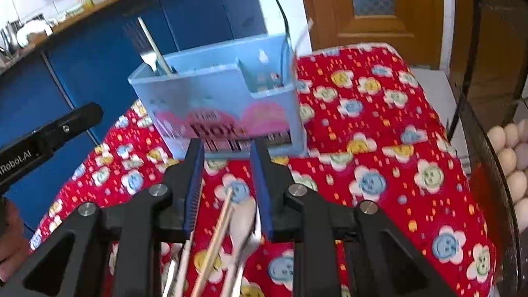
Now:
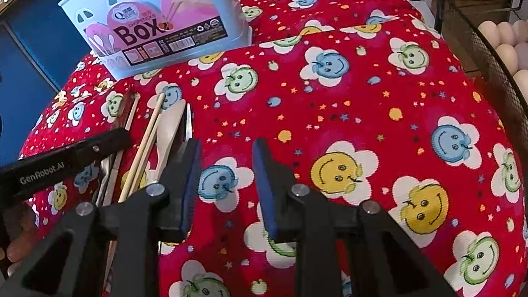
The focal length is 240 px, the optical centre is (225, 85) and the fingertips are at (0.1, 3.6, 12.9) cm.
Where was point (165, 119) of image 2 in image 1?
[237, 213]
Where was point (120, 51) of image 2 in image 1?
[189, 139]
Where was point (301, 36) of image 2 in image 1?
[352, 154]
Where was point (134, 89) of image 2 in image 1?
[199, 175]
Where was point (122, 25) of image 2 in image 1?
[199, 122]
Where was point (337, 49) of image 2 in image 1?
[379, 170]
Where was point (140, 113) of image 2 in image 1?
[207, 200]
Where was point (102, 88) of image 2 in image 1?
[156, 159]
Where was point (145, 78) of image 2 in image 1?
[210, 166]
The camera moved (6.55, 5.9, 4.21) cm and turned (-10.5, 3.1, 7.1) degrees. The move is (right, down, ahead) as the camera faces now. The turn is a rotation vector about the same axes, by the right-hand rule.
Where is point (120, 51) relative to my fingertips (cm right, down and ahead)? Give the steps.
In image 1: (189, 139)
Lens distortion: too large to triangulate
Estimated depth ≈ 25.7 cm
Right of the camera ≈ -12.2 cm
Down from the camera ≈ -3.9 cm
From the fingertips = (right, down, depth) - fingertips = (-12.2, -3.9, 25.7) - (0.1, 3.6, 12.9) = (-12.3, -7.5, 12.8) cm
Is that point where the fingertips would close? no
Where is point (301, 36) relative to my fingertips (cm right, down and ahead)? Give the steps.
In image 1: (352, 154)
Lens distortion: too large to triangulate
Estimated depth ≈ 20.1 cm
Right of the camera ≈ 6.7 cm
Down from the camera ≈ -4.3 cm
From the fingertips = (right, down, depth) - fingertips = (6.7, -4.3, 20.1) - (0.1, 3.6, 12.9) = (6.6, -7.9, 7.2) cm
Is that point where the fingertips would close? no
